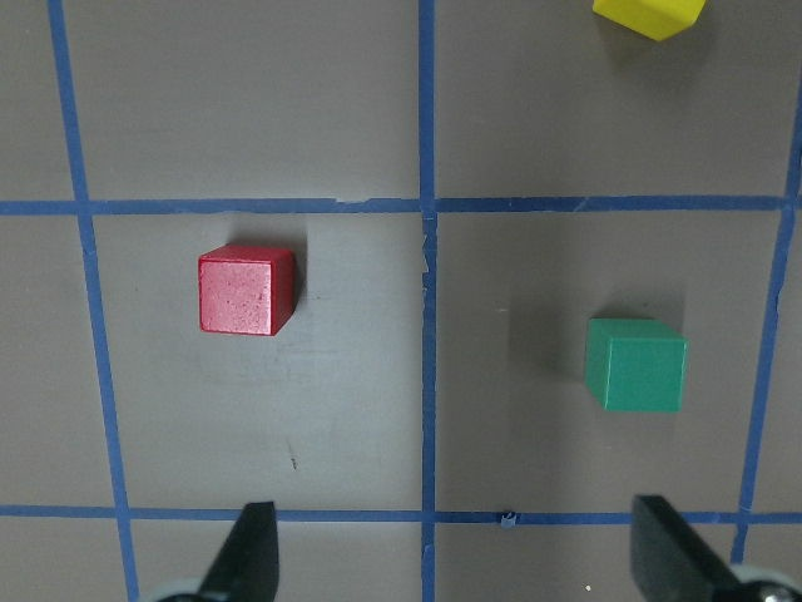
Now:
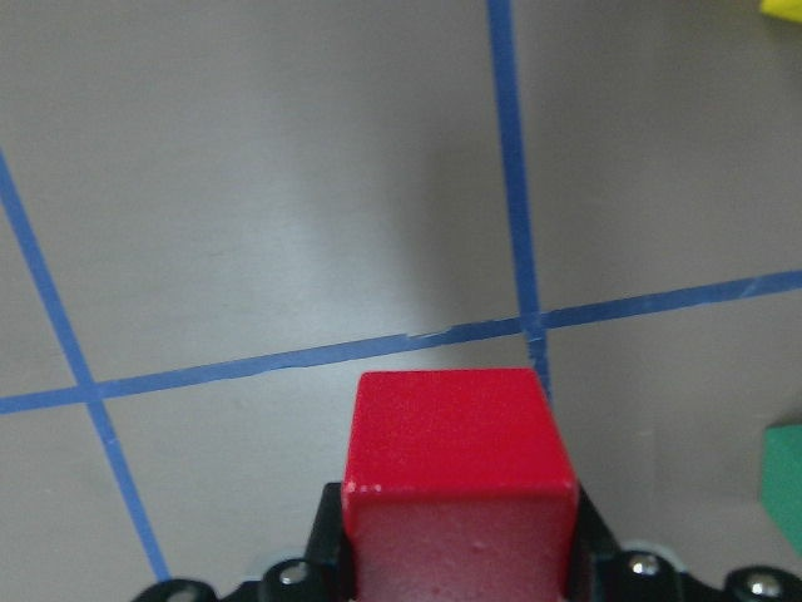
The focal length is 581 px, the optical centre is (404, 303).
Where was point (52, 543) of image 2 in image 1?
[15, 339]
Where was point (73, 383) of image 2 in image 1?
[71, 197]
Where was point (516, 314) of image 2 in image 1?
[417, 196]
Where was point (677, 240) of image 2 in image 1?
[534, 159]
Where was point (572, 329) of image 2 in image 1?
[455, 215]
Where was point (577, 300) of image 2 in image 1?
[461, 192]
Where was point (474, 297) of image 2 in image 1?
[389, 178]
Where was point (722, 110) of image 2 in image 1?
[571, 71]
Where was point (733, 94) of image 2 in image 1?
[579, 61]
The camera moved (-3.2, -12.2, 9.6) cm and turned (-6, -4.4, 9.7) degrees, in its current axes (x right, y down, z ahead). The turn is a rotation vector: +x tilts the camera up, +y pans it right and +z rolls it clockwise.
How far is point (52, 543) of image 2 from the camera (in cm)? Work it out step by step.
In image 1: (15, 339)
Lens distortion: small
With the camera's turn undone = (15, 339) rotated by (6, 4.4, -9.7) degrees = (84, 336)
Shift in y = 336 - 543 = -207 px
Pixels from centre = 336 - 303 = 33 px
Depth = (focal length * move down - pixels from centre * move ahead) / shift = (581 * (-12.2) - 33 * 9.6) / (-207) = (-7088.2 - 316.8) / (-207) = -7405 / (-207) = 35.8 cm
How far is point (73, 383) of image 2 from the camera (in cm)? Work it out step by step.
In image 1: (71, 197)
Lens distortion: small
With the camera's turn undone = (71, 197) rotated by (6, 4.4, -9.7) degrees = (104, 192)
Shift in y = 192 - 383 = -191 px
Pixels from centre = 192 - 303 = -111 px
Depth = (focal length * move down - pixels from centre * move ahead) / shift = (581 * (-12.2) - (-111) * 9.6) / (-191) = (-7088.2 - (-1065.6)) / (-191) = -6022.6 / (-191) = 31.5 cm
